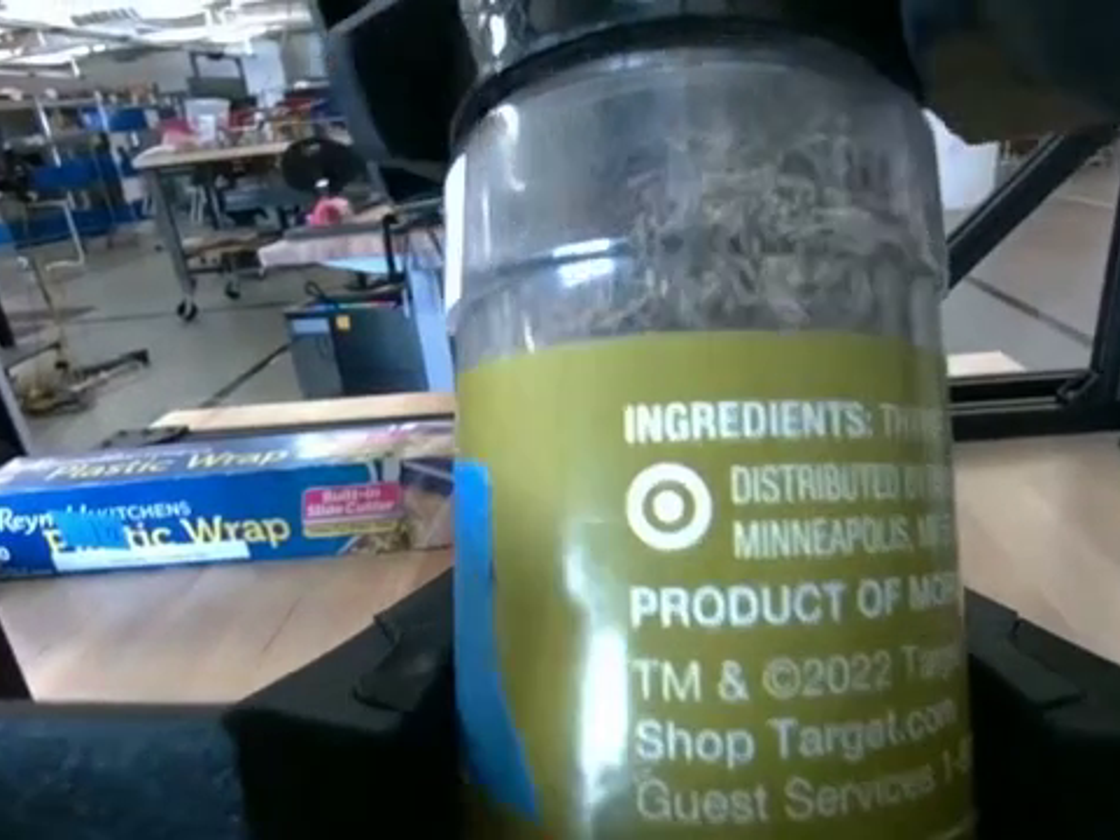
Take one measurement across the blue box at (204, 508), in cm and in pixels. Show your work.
Physical size ≈ 7.0 cm
Opposite edges: (200, 444), (209, 561)
Size in pixels = √((209 − 200)² + (561 − 444)²) = 117 px
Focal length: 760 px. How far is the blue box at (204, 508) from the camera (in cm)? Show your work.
Depth = focal length × physical size ÷ size in pixels = 760 × 7.0 ÷ 117 = 45.5 cm
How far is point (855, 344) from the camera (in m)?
0.063
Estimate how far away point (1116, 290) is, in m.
0.473
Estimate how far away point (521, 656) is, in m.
0.066
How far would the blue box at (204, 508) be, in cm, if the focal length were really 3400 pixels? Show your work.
Depth = focal length × physical size ÷ size in pixels = 3400 × 7.0 ÷ 117 = 203.4 cm
